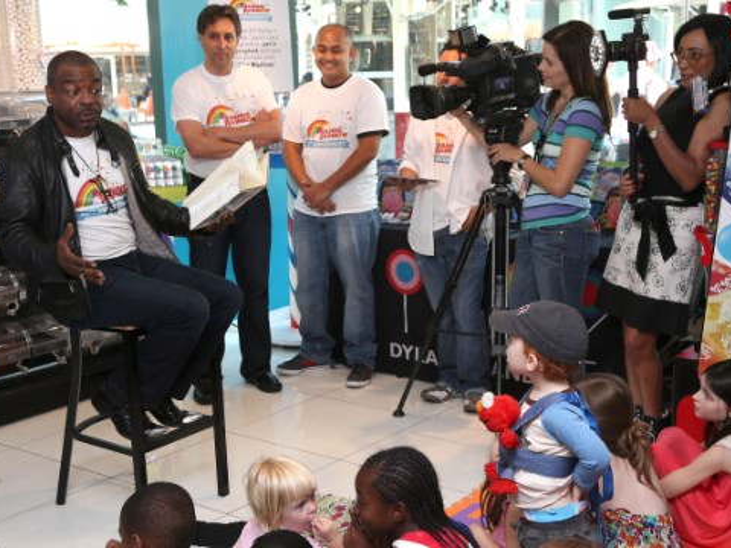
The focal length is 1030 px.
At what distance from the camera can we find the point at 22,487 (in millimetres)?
3748

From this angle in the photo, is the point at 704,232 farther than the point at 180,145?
No

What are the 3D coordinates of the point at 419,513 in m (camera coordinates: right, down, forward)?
(0.11, 0.51, 2.17)

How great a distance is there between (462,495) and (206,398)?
5.11 feet

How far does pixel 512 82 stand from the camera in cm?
388

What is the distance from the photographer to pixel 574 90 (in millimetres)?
3907

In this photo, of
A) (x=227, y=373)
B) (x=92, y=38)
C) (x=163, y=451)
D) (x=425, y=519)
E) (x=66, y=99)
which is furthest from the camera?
(x=92, y=38)

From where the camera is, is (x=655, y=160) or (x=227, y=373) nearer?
(x=655, y=160)

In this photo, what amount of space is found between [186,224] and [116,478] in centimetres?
101

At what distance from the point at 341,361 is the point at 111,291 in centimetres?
208

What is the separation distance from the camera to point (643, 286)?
3.68 m

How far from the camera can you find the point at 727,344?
3.38m

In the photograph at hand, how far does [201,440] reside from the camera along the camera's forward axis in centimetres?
420

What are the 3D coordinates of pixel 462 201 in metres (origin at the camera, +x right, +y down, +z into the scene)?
(0.42, -0.31, 4.44)

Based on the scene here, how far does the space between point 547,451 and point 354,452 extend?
1.57 m

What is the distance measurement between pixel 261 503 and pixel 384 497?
0.39 metres

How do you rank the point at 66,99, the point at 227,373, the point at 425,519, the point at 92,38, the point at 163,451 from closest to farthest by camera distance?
the point at 425,519 → the point at 66,99 → the point at 163,451 → the point at 227,373 → the point at 92,38

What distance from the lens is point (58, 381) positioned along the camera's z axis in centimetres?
458

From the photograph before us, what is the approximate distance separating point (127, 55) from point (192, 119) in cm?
193

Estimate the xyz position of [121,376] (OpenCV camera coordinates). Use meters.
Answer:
(-0.84, 0.35, 3.55)

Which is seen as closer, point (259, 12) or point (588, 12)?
point (259, 12)

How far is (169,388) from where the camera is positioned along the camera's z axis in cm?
355

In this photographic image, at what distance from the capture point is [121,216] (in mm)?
3560
